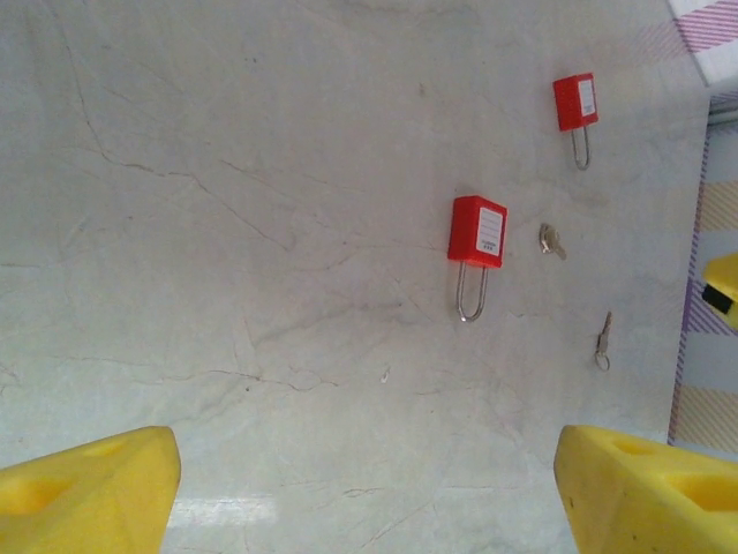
Input: so is the thin metal key at (549,241) left of the tool tip or what
Reply YES or NO.
Output: NO
Input: Fingertips to the padlock at (480,219): how far?
Output: 24.4 cm
Input: From the camera, how far is the thin metal key at (549,241)?
Output: 41.1 cm
